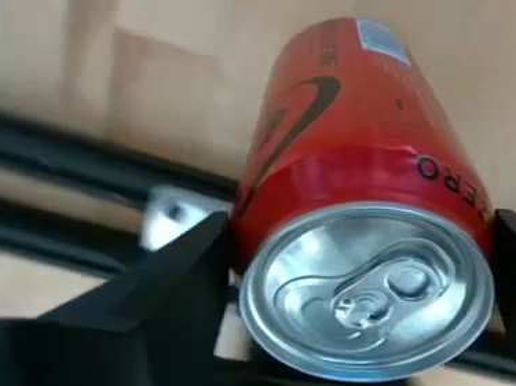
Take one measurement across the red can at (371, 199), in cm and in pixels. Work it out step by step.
Actual size ≈ 5.3 cm
Opposite edges: (237, 199), (489, 199)
Apparent size = 489 - 237 = 252 px
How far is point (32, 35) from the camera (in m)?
0.19
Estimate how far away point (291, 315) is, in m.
0.09
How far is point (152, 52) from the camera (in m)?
0.19
